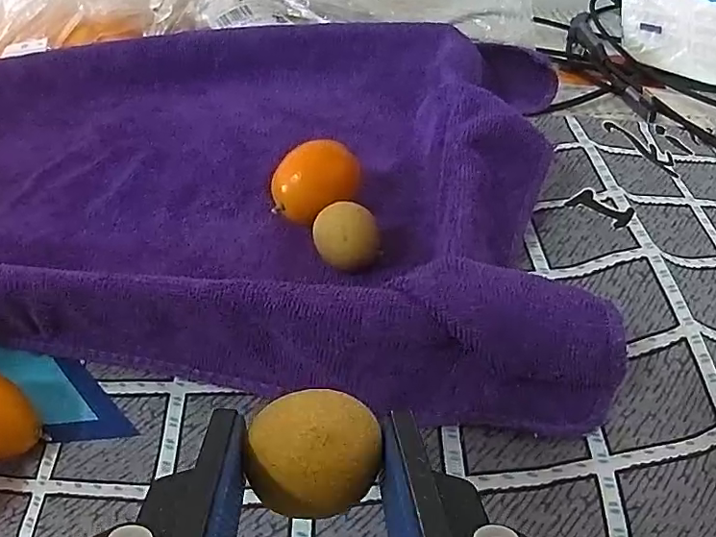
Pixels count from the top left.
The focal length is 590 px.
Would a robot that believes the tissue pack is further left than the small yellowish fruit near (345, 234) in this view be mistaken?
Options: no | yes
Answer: yes
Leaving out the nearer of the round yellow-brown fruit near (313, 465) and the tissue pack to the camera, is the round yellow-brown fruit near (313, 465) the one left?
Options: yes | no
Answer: no
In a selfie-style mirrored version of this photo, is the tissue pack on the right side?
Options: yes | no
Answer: no
